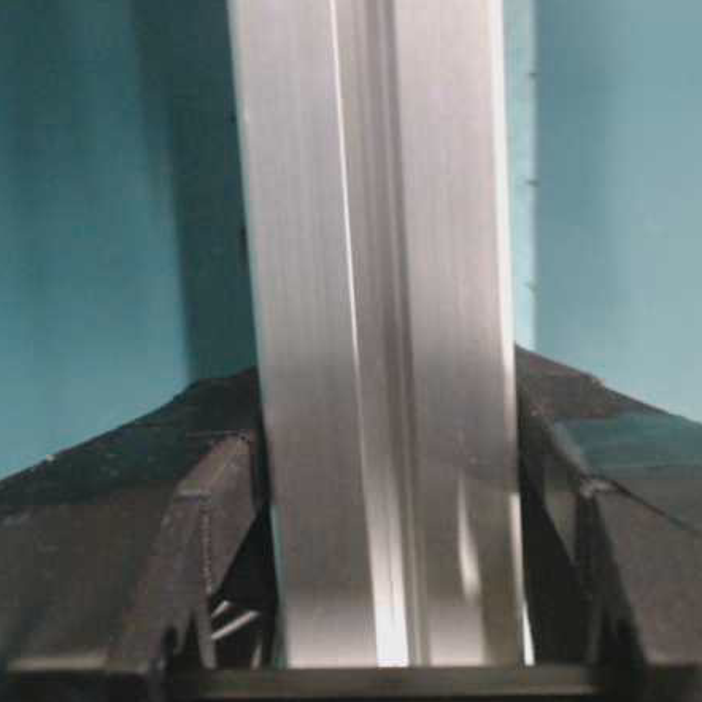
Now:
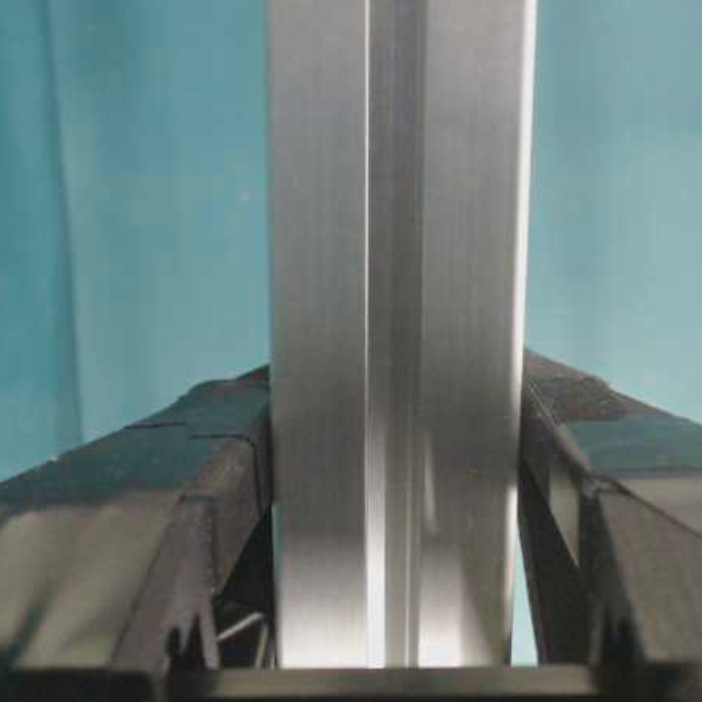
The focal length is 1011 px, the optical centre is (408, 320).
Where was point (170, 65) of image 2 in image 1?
out of view
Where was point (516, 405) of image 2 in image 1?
moved
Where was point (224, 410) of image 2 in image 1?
on the gripper
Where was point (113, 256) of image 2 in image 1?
out of view
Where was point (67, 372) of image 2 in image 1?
out of view
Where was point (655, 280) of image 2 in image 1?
out of view
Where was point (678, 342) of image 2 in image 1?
out of view
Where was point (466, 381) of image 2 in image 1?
moved
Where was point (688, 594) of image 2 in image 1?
on the gripper
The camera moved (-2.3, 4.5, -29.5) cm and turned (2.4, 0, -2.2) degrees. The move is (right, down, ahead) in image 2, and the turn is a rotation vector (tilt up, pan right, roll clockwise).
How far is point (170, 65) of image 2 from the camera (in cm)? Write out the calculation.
In image 1: out of view, so can't triangulate
Depth ~ 40.1 cm
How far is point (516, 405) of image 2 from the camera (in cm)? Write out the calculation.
In image 1: it moved, so can't triangulate
Depth ~ 12.0 cm
